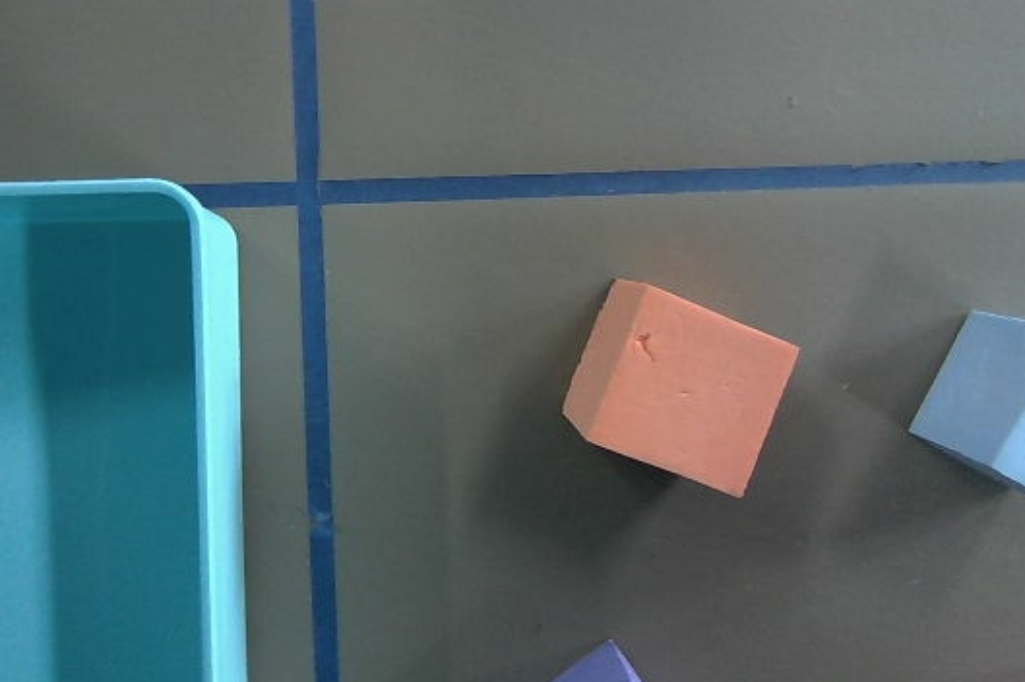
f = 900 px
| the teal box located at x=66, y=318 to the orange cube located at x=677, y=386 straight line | 0.237 meters. |
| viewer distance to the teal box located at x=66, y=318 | 0.353 meters. |
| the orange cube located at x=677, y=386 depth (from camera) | 0.327 meters. |
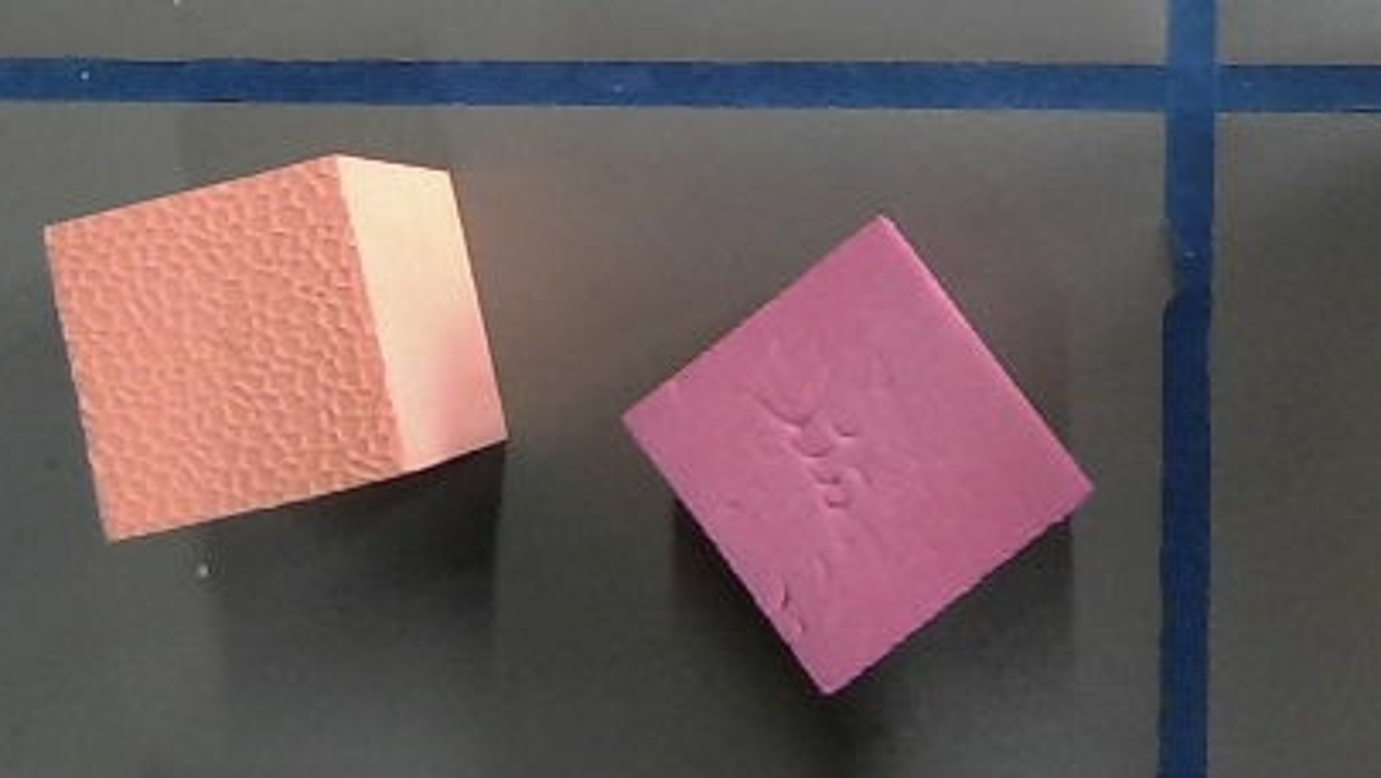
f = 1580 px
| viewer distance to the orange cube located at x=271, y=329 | 0.289 meters. |
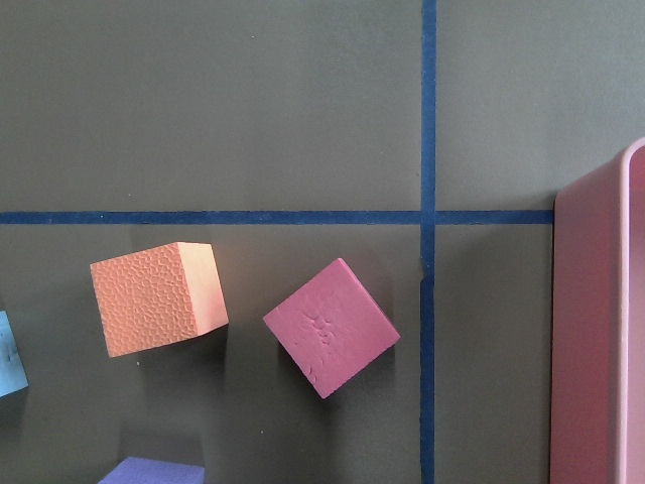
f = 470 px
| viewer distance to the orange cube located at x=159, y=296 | 0.289 meters. |
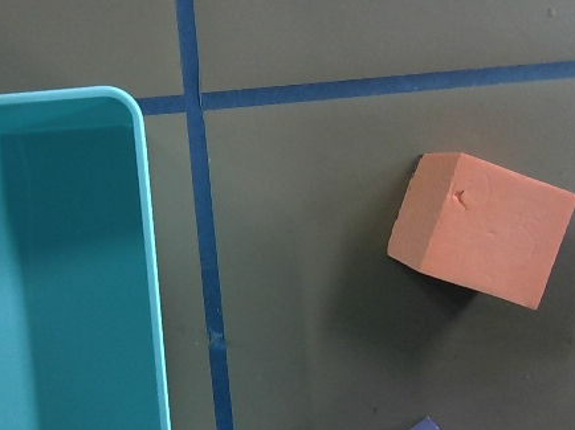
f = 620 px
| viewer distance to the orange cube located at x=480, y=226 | 0.297 meters. |
